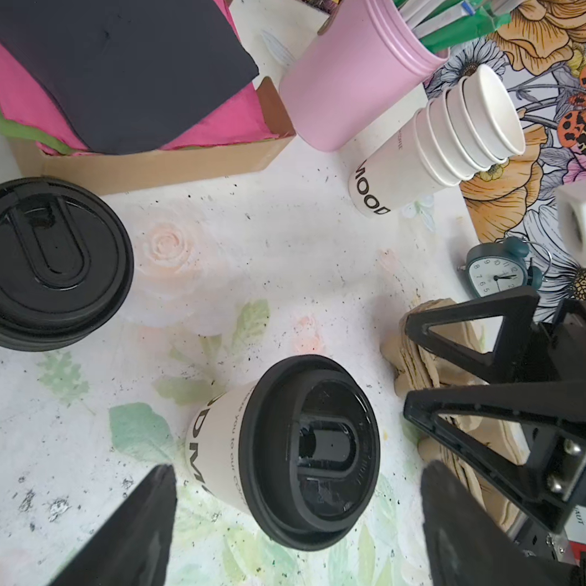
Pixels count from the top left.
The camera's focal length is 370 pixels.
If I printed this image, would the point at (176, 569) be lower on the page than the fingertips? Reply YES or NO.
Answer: YES.
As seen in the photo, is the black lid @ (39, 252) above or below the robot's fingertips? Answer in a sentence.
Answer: In the photo, the black lid @ (39, 252) is above the robot's fingertips.
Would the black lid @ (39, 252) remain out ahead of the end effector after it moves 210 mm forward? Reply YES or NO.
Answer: NO
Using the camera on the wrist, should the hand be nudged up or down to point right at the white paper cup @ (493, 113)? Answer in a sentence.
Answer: In the wrist camera frame, the gripper points at the white paper cup @ (493, 113) by going up.
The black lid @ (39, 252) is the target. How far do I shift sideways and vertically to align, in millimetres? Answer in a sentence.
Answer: To center the black lid @ (39, 252) on the tool axis, the gripper moves 136 mm to the left and 11 mm up.
